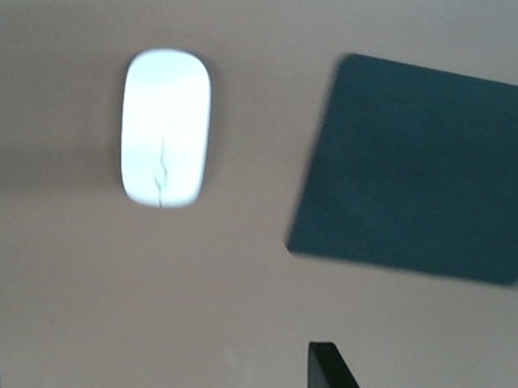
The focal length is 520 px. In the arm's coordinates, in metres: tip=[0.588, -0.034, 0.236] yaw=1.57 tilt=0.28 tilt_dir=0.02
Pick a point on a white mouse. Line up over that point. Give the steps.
White mouse: at (167, 86)
Where the gripper would land: (171, 132)
Error right in the picture ≈ -0.002 m
Error up in the picture ≈ 0.032 m
Picture right, in the arm's axes = (cos(yaw), sin(yaw)) = (cos(1.57), sin(1.57)) = (0.001, 1.000)
Picture up, in the arm's axes = (-sin(yaw), cos(yaw)) = (-1.000, 0.001)
Move = error right * picture right + error up * picture up = -0.002 * (0.001, 1.000) + 0.032 * (-1.000, 0.001) = (-0.032, -0.002) m
New position = tip + move = (0.588, -0.034) + (-0.032, -0.002) = (0.556, -0.036) m
Distance to move = sqrt((-0.032)^2 + (-0.002)^2) = 0.032 m
Lined up to begin with (within 0.02 m)? 0.032 >= 0.02, so no
